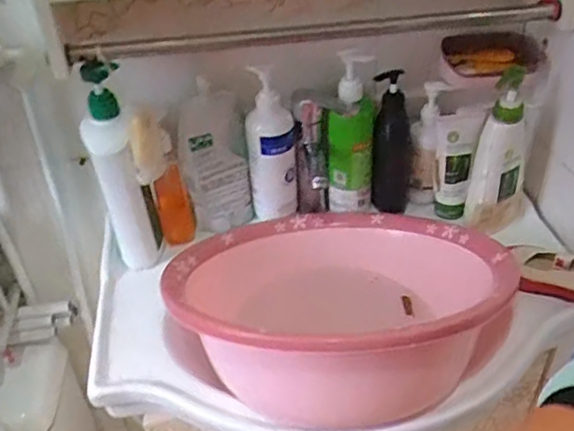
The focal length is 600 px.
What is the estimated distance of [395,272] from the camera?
840 millimetres

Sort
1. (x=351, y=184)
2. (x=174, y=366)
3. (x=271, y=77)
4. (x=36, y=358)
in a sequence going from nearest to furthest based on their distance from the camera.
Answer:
(x=174, y=366) → (x=271, y=77) → (x=351, y=184) → (x=36, y=358)

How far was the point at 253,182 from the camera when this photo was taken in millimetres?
868

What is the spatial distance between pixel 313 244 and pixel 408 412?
31.4 cm

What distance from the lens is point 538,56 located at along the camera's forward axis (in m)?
0.816

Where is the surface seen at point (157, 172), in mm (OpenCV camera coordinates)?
(-164, -55, 758)

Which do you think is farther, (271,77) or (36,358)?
(36,358)

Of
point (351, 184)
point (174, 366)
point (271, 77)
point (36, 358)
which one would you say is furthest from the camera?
point (36, 358)

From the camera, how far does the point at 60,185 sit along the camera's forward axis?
2.907 feet

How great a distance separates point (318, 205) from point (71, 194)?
1.223 feet

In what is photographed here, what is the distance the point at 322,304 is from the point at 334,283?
1.39 inches

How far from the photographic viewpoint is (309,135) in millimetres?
831

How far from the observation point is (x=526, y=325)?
750 millimetres

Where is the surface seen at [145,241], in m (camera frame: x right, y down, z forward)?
(-0.195, 0.036, 0.824)

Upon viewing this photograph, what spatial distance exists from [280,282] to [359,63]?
1.042 feet

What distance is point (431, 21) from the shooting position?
2.357ft

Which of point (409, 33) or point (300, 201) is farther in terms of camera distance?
point (300, 201)

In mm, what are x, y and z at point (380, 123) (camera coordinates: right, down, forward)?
(130, -127, 828)

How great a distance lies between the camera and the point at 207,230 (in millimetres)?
907

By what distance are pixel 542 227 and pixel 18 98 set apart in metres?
0.754

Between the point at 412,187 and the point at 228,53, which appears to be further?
the point at 412,187

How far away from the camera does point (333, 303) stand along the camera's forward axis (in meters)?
0.843

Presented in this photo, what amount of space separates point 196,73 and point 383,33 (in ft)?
0.807
